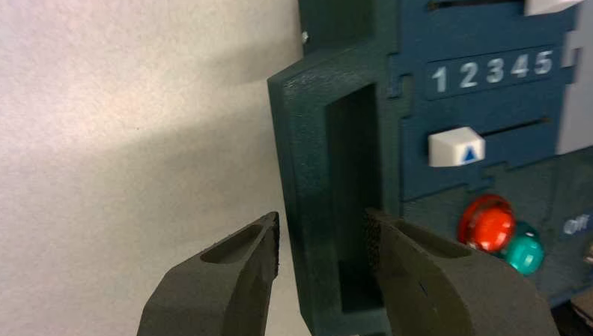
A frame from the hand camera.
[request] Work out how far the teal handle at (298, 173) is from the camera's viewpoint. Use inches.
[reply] Approx. 4.7 inches
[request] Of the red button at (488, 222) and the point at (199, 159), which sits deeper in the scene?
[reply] The point at (199, 159)
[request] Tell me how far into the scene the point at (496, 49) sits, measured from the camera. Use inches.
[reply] Approx. 5.3 inches
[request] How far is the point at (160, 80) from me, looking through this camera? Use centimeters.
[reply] Approx. 17.4 centimeters
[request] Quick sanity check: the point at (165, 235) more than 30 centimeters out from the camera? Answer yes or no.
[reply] No
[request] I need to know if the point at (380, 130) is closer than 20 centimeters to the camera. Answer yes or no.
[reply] Yes
